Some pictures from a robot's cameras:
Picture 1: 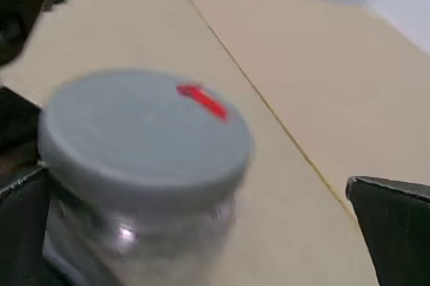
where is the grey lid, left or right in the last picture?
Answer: left
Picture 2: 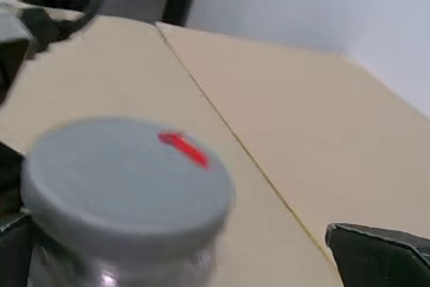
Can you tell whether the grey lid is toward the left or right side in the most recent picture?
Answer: left
